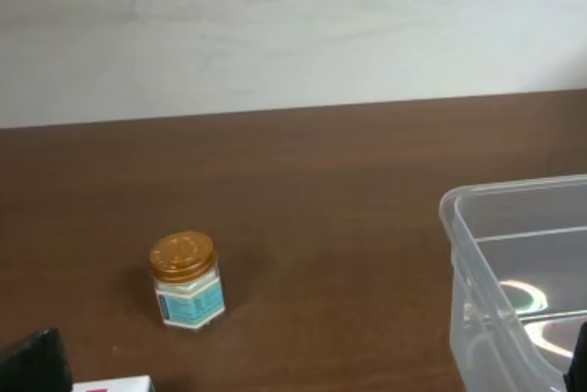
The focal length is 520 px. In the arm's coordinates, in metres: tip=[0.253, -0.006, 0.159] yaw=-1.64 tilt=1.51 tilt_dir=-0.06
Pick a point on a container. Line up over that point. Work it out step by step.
Container: at (183, 256)
Where the gripper would land: below the image
Gap right in the image ≈ -0.088 m
Gap up in the image ≈ 0.176 m
Image right, in the arm's axes = (cos(yaw), sin(yaw)) = (cos(-1.64), sin(-1.64)) = (-0.069, -0.998)
Image up, in the arm's axes = (-sin(yaw), cos(yaw)) = (0.998, -0.069)
Move = gap right · image right + gap up · image up = -0.088 · (-0.069, -0.998) + 0.176 · (0.998, -0.069) = (0.182, 0.076) m
Goal = tip + move = (0.253, -0.006) + (0.182, 0.076) = (0.435, 0.070) m
Distance to move = √(0.182² + 0.076²) = 0.197 m
Lined up before moving (within 0.02 m)? 0.197 ≥ 0.02, so no
